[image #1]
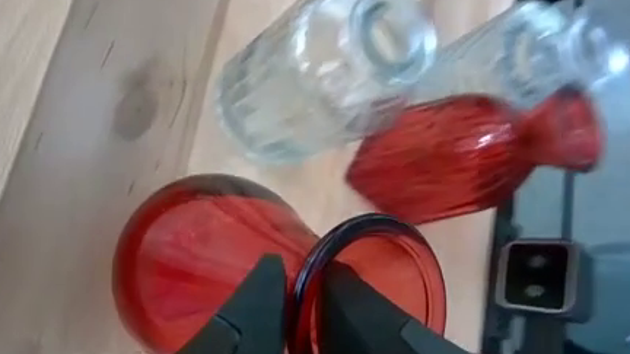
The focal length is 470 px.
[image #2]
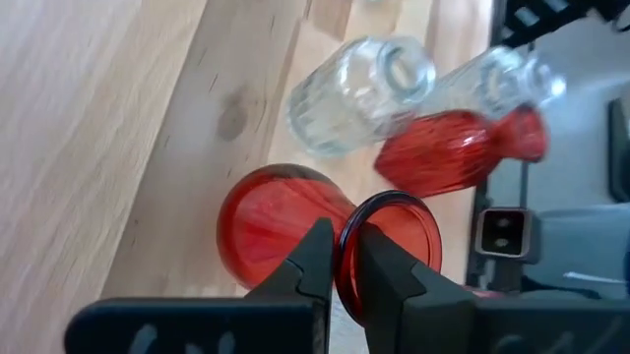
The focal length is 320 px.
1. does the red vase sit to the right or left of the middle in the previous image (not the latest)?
Right.
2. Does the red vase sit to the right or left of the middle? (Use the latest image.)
Right.
